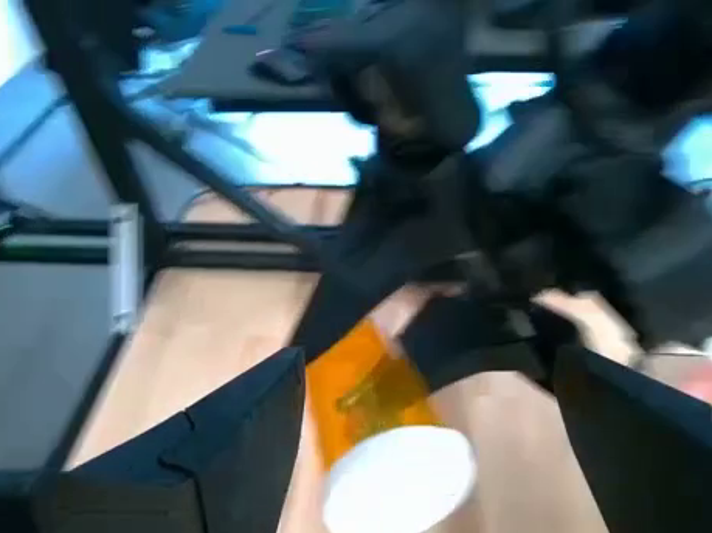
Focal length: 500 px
Would the bottle at pixel (377, 422) remain out ahead of the end effector after it moves 5 cm forward? Answer: no
To point directly at the bottle at pixel (377, 422), which way does the arm need to shift in the wrist camera view, upward or downward? Reply in plain English. Answer: The gripper should go down.
Does reaching the bottle at pixel (377, 422) mean moving the hand left or right? Reply in plain English. Answer: The answer is left.
